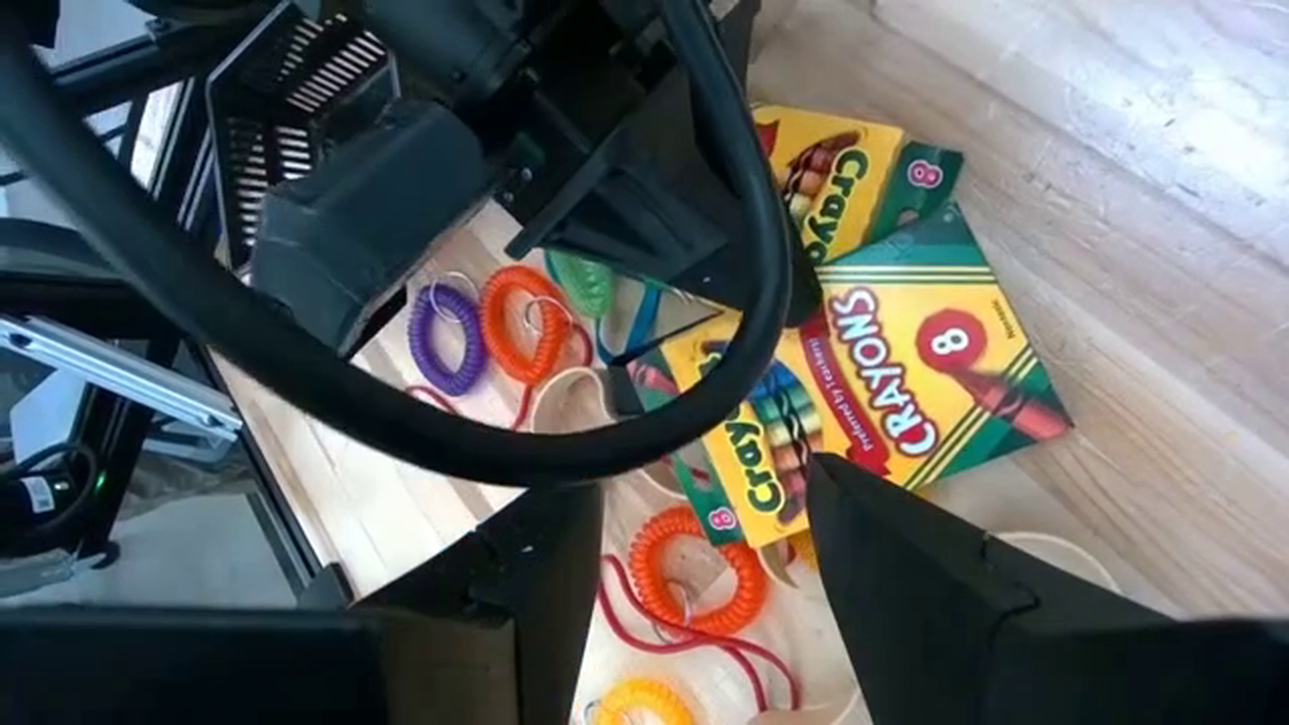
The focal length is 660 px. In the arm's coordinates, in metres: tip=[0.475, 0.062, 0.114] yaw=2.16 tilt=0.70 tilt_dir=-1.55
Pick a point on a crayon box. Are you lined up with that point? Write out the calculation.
Crayon box: at (907, 385)
Where the gripper would land if lowered straight down: (882, 428)
Error right in the picture ~ 0.008 m
Error up in the picture ~ 0.013 m
Picture right, in the arm's axes = (cos(yaw), sin(yaw)) = (cos(2.16), sin(2.16)) = (-0.556, 0.831)
Picture up, in the arm's axes = (-sin(yaw), cos(yaw)) = (-0.831, -0.556)
Move = error right * picture right + error up * picture up = 0.008 * (-0.556, 0.831) + 0.013 * (-0.831, -0.556) = (-0.015, -0.001) m
Goal = tip + move = (0.475, 0.062) + (-0.015, -0.001) = (0.460, 0.061) m
Distance to move = sqrt((-0.015)**2 + (-0.001)**2) = 0.015 m
Lined up (within 0.02 m)? 0.015 < 0.02, so yes
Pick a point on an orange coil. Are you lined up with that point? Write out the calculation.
Orange coil: at (673, 524)
Where the gripper would land if lowered straight down: (882, 428)
Error right in the picture ~ -0.081 m
Error up in the picture ~ -0.042 m
Picture right, in the arm's axes = (cos(yaw), sin(yaw)) = (cos(2.16), sin(2.16)) = (-0.556, 0.831)
Picture up, in the arm's axes = (-sin(yaw), cos(yaw)) = (-0.831, -0.556)
Move = error right * picture right + error up * picture up = -0.081 * (-0.556, 0.831) + (-0.042) * (-0.831, -0.556) = (0.080, -0.044) m
Goal = tip + move = (0.475, 0.062) + (0.080, -0.044) = (0.555, 0.018) m
Distance to move = sqrt(0.080**2 + (-0.044)**2) = 0.091 m
Lined up (within 0.02 m)? 0.091 >= 0.02, so no
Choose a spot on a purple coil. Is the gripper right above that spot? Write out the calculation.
Purple coil: at (454, 381)
Where the gripper would land if lowered straight down: (882, 428)
Error right in the picture ~ -0.202 m
Error up in the picture ~ 0.010 m
Picture right, in the arm's axes = (cos(yaw), sin(yaw)) = (cos(2.16), sin(2.16)) = (-0.556, 0.831)
Picture up, in the arm's axes = (-sin(yaw), cos(yaw)) = (-0.831, -0.556)
Move = error right * picture right + error up * picture up = -0.202 * (-0.556, 0.831) + 0.010 * (-0.831, -0.556) = (0.104, -0.173) m
Goal = tip + move = (0.475, 0.062) + (0.104, -0.173) = (0.579, -0.111) m
Distance to move = sqrt(0.104**2 + (-0.173)**2) = 0.202 m
Lined up (within 0.02 m)? 0.202 >= 0.02, so no
